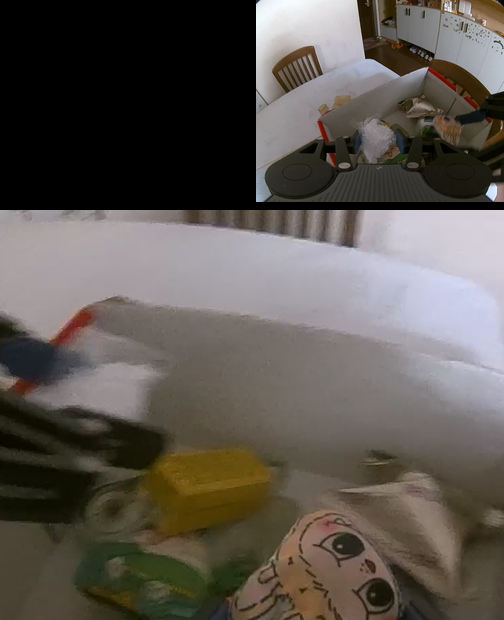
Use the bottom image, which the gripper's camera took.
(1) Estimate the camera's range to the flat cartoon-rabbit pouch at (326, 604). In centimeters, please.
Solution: About 12.8 cm
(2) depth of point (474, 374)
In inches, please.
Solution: About 9.5 in
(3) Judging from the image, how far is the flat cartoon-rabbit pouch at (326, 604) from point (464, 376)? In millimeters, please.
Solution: About 164 mm
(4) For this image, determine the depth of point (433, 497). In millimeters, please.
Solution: About 252 mm
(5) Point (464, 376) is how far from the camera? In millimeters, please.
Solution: About 246 mm
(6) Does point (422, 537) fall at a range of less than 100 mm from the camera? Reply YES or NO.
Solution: NO
